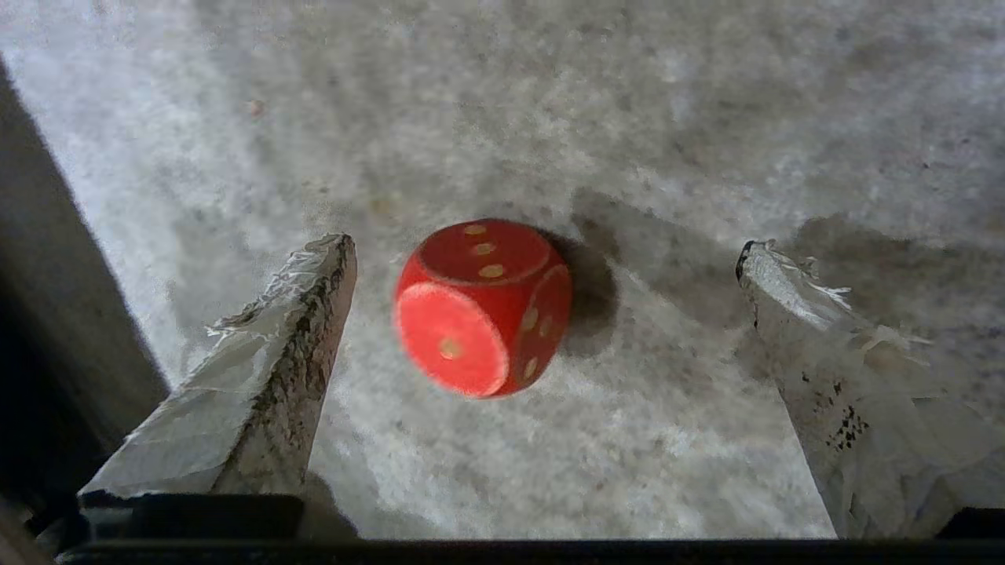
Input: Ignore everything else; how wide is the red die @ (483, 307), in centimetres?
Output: Roughly 6.3 centimetres.
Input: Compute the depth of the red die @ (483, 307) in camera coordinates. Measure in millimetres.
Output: Roughly 158 millimetres.
